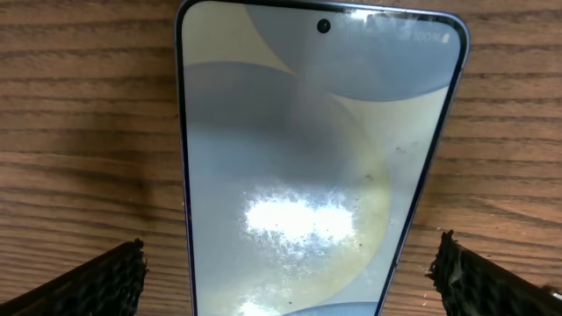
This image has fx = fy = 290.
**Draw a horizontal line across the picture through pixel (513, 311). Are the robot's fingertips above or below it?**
above

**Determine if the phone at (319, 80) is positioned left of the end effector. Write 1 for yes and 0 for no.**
0

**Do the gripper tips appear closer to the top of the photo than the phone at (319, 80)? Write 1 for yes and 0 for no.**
0

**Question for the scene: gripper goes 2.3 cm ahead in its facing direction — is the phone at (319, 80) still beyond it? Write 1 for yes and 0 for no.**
0

